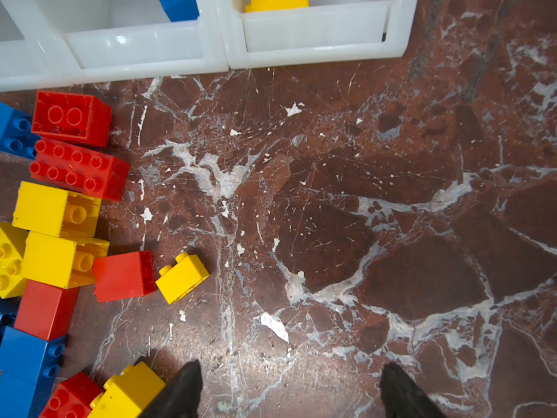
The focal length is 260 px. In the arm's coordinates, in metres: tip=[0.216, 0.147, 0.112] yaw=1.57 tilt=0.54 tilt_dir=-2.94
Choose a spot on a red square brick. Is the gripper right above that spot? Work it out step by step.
Red square brick: pixel (123, 276)
Spot straight below the gripper: (302, 304)
Gap right in the picture ≈ -0.134 m
Gap up in the picture ≈ 0.022 m
Picture right, in the arm's axes = (cos(yaw), sin(yaw)) = (cos(1.57), sin(1.57)) = (0.001, 1.000)
Picture up, in the arm's axes = (-sin(yaw), cos(yaw)) = (-1.000, 0.001)
Move = gap right × picture right + gap up × picture up = -0.134 × (0.001, 1.000) + 0.022 × (-1.000, 0.001) = (-0.022, -0.134) m
Goal = tip + move = (0.216, 0.147) + (-0.022, -0.134) = (0.194, 0.013) m
Distance to move = √((-0.022)² + (-0.134)²) = 0.136 m
Lined up (within 0.02 m)? 0.136 ≥ 0.02, so no
